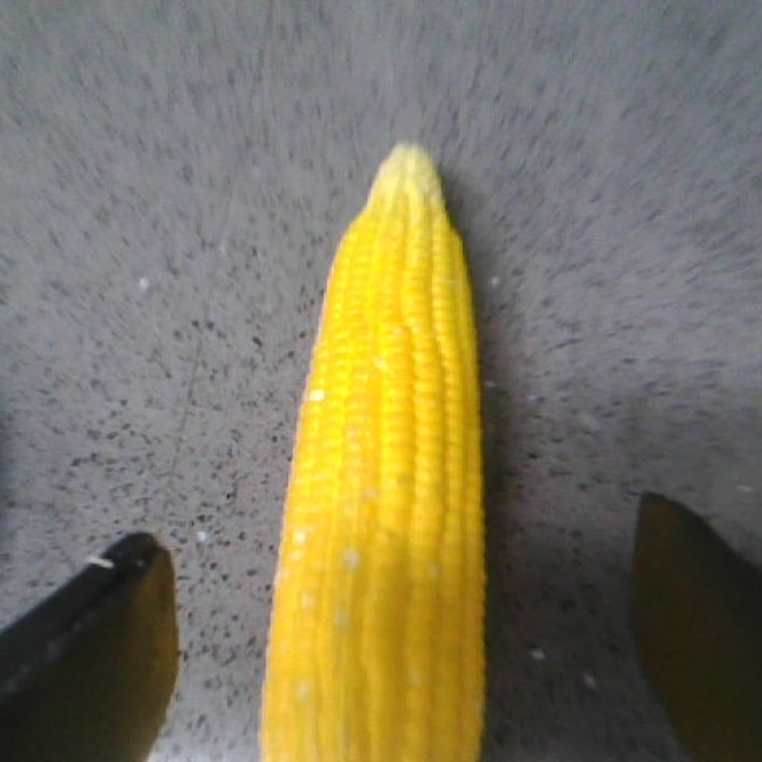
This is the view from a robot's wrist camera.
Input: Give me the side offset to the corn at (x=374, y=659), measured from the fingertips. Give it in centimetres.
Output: left by 0.7 cm
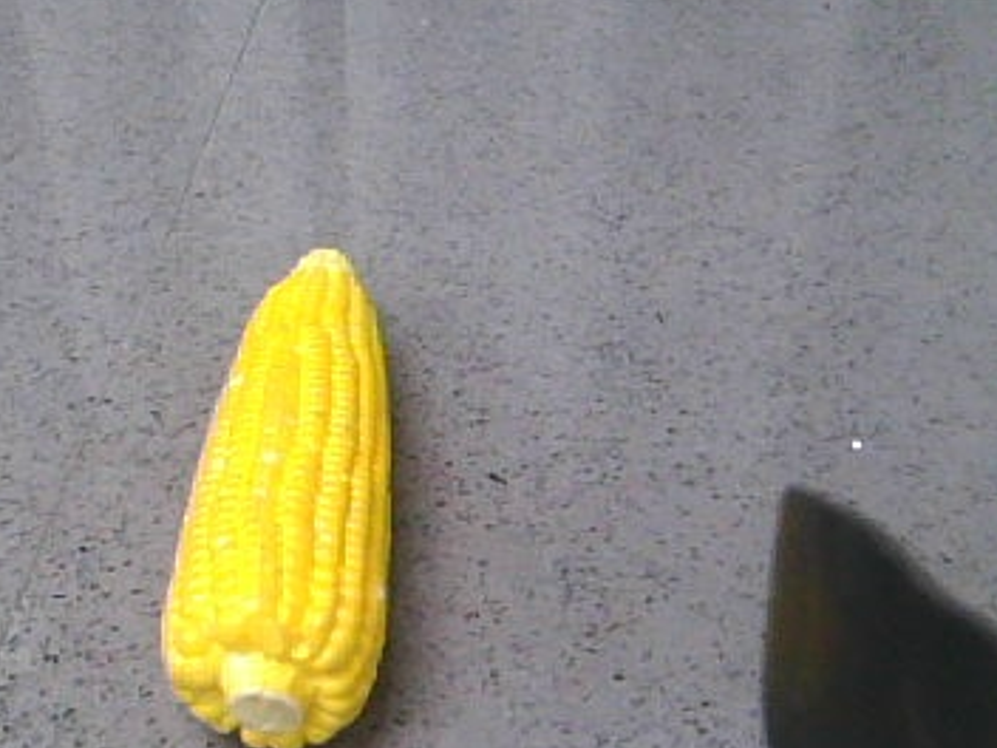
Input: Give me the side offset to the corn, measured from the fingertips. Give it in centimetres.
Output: left by 1.9 cm
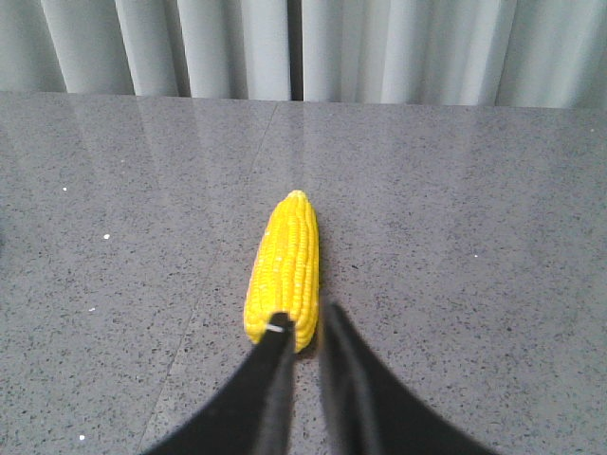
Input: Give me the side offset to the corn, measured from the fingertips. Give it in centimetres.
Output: left by 1.6 cm
